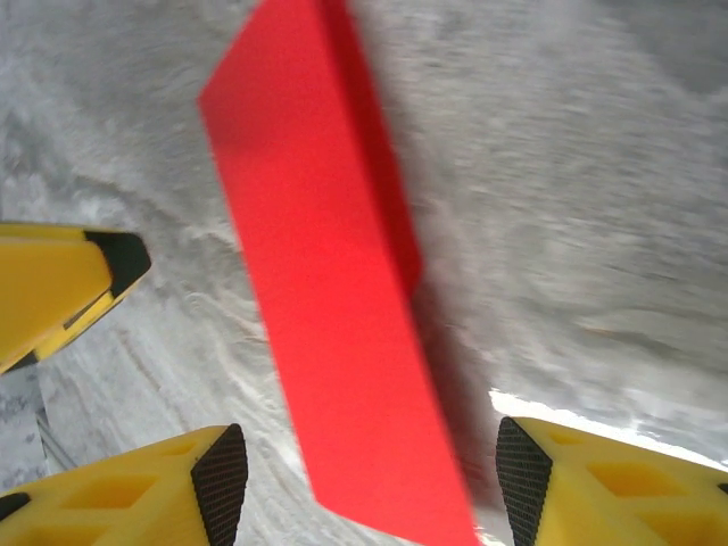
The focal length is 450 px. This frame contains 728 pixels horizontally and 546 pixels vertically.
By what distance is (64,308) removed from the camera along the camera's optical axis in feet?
0.406

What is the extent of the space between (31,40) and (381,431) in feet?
1.250

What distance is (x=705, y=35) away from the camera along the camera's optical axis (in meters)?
0.086

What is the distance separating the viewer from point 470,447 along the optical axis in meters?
0.145

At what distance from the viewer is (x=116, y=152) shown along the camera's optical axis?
27.2 cm

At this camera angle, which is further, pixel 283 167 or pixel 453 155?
pixel 283 167

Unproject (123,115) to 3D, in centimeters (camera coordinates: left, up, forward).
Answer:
(14.1, 9.2, 25.6)

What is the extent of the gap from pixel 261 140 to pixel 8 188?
0.450 m

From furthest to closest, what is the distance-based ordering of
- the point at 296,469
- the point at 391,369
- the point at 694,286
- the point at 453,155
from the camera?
the point at 296,469
the point at 391,369
the point at 453,155
the point at 694,286

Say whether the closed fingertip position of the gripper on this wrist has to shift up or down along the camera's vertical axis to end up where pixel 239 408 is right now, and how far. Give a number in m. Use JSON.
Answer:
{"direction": "down", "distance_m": 0.038}

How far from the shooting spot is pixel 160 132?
0.232m

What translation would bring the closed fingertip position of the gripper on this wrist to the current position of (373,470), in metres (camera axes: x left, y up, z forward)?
(-0.002, -0.039, 0.073)

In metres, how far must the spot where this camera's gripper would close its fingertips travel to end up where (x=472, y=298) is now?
0.057

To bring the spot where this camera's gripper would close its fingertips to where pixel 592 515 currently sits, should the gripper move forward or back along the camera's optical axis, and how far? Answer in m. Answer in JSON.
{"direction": "back", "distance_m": 0.036}

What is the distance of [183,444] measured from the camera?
0.080 metres

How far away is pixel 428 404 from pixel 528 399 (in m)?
0.031

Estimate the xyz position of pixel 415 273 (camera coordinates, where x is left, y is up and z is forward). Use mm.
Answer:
(-16, 0, 142)

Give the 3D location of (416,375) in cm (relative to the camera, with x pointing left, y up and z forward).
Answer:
(-1.6, -3.3, 14.1)

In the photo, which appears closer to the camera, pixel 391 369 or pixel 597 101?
pixel 597 101

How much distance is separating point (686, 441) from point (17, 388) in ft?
2.490

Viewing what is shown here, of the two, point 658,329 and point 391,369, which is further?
point 391,369

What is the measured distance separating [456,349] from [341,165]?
0.069 meters

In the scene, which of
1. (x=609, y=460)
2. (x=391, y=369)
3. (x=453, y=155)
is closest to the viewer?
(x=609, y=460)

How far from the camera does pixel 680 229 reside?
95mm

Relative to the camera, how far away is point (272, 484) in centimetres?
23.3

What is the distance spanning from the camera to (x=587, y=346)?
11.3cm

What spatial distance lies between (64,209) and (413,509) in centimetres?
36.0
